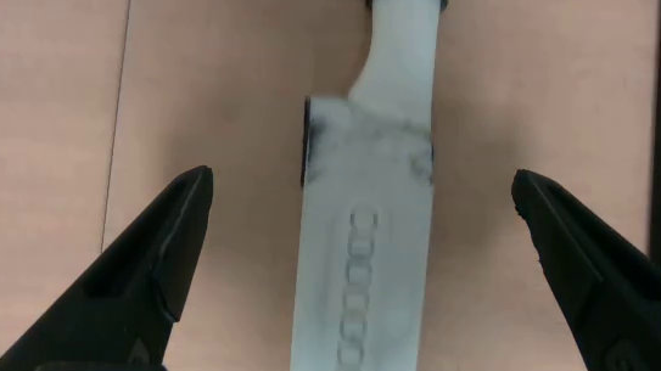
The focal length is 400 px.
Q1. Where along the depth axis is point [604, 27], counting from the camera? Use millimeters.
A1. About 156 mm

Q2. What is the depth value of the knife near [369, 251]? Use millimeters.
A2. About 131 mm

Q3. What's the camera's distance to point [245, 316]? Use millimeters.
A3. About 152 mm

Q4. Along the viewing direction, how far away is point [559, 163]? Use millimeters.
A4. About 153 mm

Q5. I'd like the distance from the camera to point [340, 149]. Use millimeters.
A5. About 130 mm

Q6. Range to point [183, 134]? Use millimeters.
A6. About 158 mm

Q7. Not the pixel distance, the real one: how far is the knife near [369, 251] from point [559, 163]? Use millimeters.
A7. About 85 mm

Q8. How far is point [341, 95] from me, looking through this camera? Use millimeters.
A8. About 156 mm

